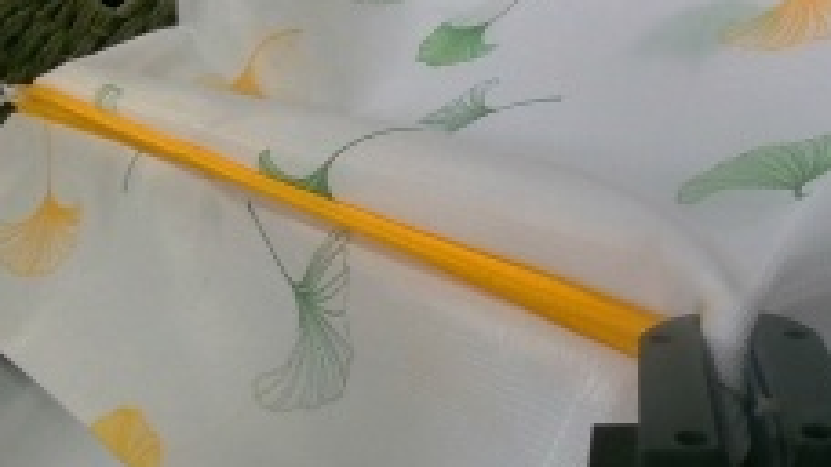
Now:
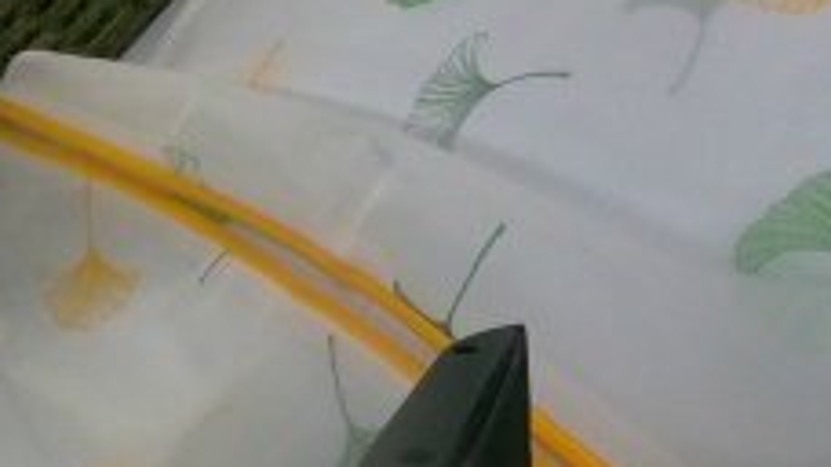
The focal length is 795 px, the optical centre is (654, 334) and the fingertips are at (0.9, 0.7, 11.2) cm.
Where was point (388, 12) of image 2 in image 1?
[417, 69]
